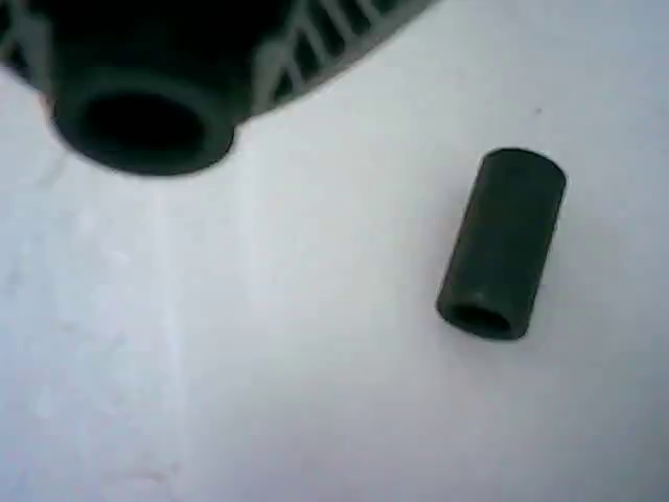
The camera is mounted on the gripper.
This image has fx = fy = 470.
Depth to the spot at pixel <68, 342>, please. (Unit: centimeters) 23.9
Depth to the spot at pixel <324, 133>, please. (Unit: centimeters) 27.0
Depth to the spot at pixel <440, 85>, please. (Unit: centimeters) 28.3
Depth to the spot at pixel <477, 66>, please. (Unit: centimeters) 28.8
